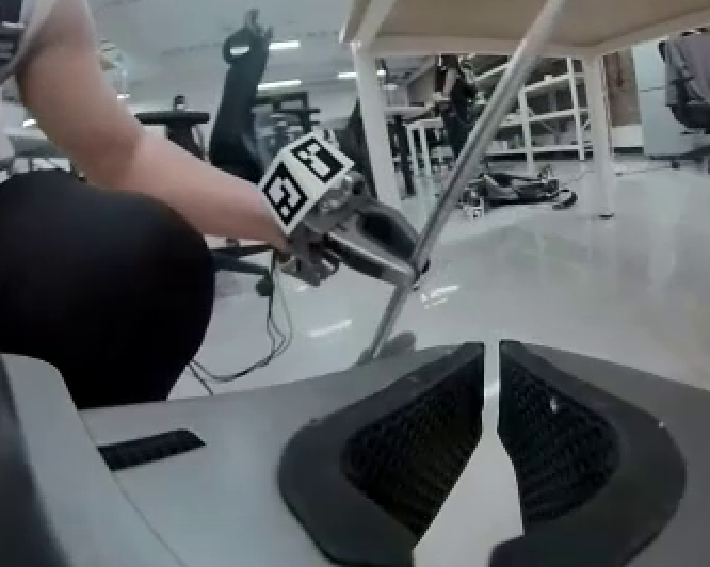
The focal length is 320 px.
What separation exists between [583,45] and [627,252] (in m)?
0.817

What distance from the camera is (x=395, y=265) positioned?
0.331 metres

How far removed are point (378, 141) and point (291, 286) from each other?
2.106 ft

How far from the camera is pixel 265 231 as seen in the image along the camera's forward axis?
421 millimetres

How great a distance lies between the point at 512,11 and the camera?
0.525 m

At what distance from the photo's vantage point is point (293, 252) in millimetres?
396

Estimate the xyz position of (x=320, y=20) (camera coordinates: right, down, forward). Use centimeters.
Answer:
(-88.3, -398.7, 425.3)

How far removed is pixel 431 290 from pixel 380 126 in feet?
1.568

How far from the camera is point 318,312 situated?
1000mm

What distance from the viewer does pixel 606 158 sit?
2.995ft

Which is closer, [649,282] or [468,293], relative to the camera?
[649,282]

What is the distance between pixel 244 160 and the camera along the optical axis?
1.313 meters

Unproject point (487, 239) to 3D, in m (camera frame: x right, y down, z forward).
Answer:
(0.498, -0.154, 1.174)

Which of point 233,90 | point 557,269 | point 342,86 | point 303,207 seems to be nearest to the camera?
point 303,207

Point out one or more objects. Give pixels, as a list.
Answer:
- slanted broom (517, 62)

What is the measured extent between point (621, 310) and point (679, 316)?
4.76 inches

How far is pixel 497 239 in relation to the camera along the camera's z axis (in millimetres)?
1141

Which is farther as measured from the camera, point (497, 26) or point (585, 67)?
point (585, 67)
